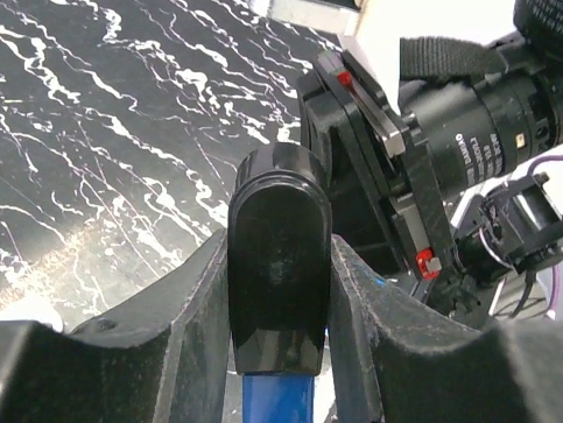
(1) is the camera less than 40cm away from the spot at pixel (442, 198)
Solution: Yes
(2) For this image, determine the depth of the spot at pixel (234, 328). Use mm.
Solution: Around 130mm
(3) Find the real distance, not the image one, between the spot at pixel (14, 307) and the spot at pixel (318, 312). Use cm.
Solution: Around 37.3cm
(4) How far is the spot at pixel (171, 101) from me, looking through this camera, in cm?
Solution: Around 55.9cm
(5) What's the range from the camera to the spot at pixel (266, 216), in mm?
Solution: Around 114mm
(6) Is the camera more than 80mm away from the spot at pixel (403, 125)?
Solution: Yes
